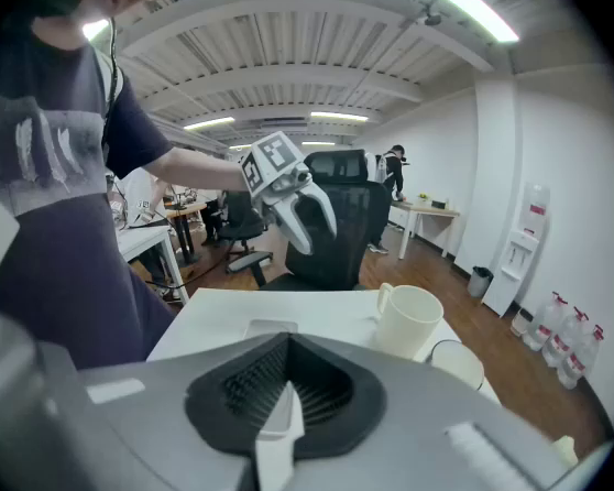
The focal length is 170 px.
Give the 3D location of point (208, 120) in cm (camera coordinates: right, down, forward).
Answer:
(-248.7, -332.6, 336.2)

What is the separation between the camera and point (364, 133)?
14.452ft

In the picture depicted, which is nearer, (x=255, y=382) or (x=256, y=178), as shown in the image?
(x=255, y=382)

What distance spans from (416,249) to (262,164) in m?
2.881

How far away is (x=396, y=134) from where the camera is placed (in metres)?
3.050

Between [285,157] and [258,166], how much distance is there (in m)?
0.049

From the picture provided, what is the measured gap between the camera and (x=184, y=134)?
3440 mm

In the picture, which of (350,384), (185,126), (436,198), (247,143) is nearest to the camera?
(350,384)

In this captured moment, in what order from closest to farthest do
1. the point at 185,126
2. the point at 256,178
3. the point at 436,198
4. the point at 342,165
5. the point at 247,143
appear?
the point at 256,178 < the point at 342,165 < the point at 436,198 < the point at 185,126 < the point at 247,143

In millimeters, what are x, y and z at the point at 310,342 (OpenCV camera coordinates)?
(3, 59, 91)

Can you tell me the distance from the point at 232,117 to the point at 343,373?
200.23 inches

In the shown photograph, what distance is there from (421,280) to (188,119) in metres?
5.927

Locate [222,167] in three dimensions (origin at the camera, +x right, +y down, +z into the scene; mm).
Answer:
(-168, -160, 297)

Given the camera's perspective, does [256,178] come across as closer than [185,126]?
Yes

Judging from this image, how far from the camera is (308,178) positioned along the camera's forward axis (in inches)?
11.28

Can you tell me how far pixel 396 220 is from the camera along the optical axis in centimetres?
344.0

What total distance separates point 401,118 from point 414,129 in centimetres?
55.2

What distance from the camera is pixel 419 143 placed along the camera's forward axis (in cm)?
246.8

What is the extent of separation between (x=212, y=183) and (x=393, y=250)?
2.577 meters

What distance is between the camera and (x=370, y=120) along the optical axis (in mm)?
3562

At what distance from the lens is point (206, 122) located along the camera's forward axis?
339.9cm

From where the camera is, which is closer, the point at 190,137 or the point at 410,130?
the point at 410,130

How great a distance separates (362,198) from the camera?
0.623 metres
